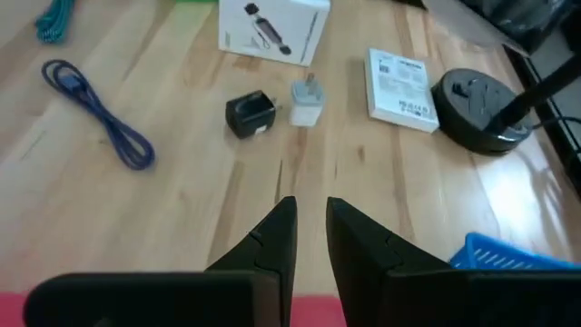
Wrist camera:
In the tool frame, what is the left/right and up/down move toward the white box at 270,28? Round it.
You'd move 3 cm left and 8 cm up.
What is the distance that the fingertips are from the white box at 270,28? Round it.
28 cm away.
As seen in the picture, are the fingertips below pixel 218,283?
No.
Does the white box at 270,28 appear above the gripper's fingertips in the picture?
Yes.
